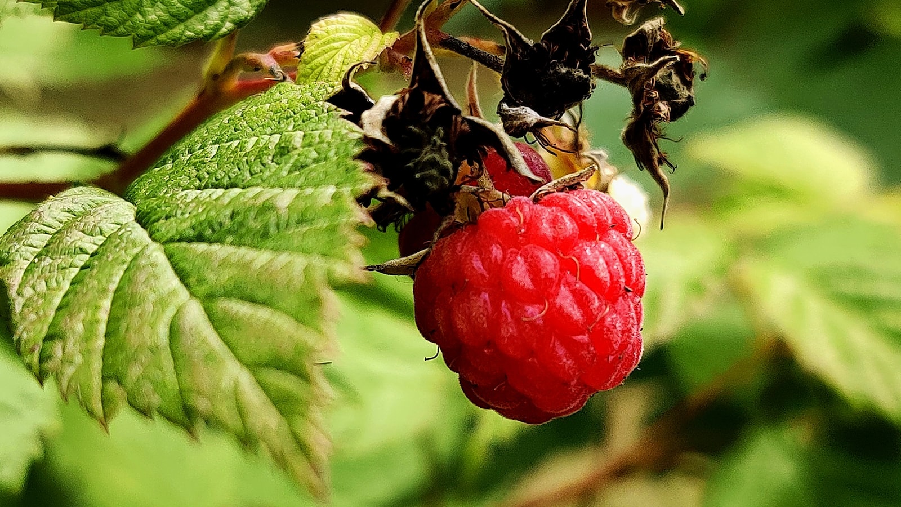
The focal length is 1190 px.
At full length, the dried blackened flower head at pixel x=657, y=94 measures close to 1.7 cm.
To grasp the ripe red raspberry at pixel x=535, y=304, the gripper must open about 1.8 cm.
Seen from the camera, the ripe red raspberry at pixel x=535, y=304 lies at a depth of 9.5 cm.
